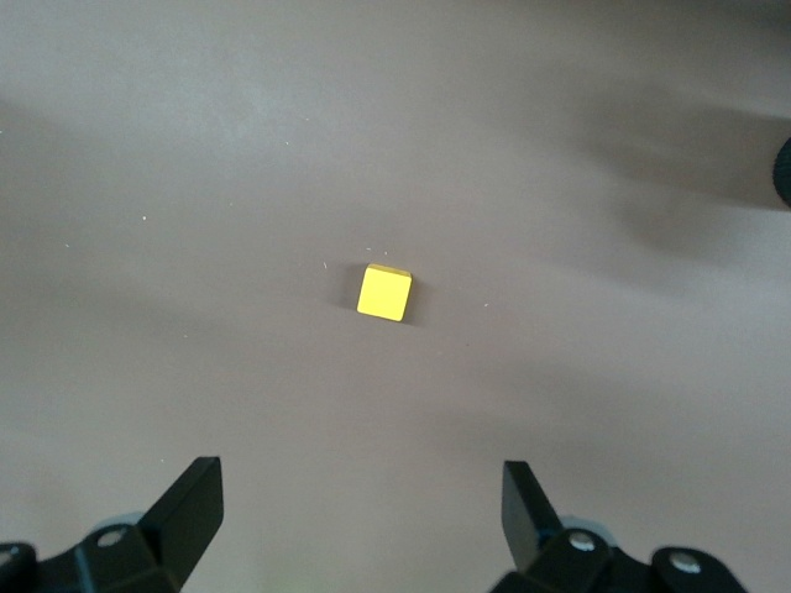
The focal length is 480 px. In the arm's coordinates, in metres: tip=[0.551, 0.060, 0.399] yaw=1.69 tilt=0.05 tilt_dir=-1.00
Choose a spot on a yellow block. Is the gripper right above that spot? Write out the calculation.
Yellow block: pixel (386, 284)
Going straight down, the gripper lands at: (400, 308)
Error right in the image ≈ -0.014 m
Error up in the image ≈ 0.026 m
Image right, in the arm's axes = (cos(yaw), sin(yaw)) = (cos(1.69), sin(1.69)) = (-0.119, 0.993)
Image up, in the arm's axes = (-sin(yaw), cos(yaw)) = (-0.993, -0.119)
Move = error right · image right + error up · image up = -0.014 · (-0.119, 0.993) + 0.026 · (-0.993, -0.119) = (-0.024, -0.017) m
Target = tip + move = (0.551, 0.060) + (-0.024, -0.017) = (0.527, 0.043) m
Distance to move = √((-0.024)² + (-0.017)²) = 0.029 m
Lined up (within 0.02 m)? 0.029 ≥ 0.02, so no
